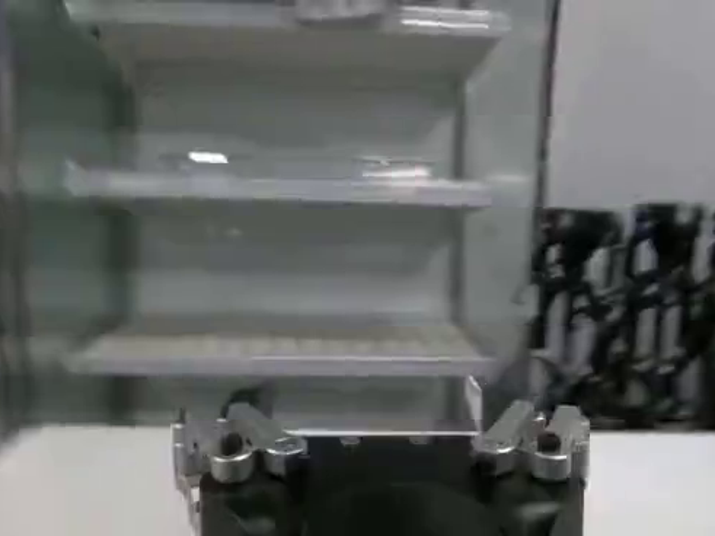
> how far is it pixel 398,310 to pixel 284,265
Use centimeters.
34.8 centimeters
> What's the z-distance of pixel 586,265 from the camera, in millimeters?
1166 millimeters
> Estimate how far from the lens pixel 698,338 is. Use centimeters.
134.5 centimeters
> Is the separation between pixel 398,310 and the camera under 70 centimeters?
No
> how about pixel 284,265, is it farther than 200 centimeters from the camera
No
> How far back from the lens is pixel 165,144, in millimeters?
1291 millimeters
